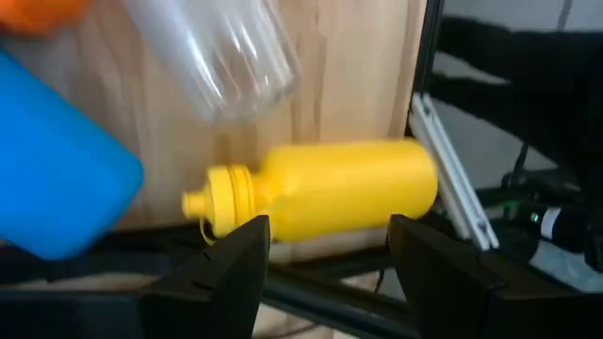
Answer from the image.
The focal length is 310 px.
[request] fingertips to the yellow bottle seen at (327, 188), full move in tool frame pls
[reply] Right by 0.006 m; down by 0.029 m; forward by 0.102 m.
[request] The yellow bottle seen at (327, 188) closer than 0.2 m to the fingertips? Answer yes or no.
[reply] Yes.
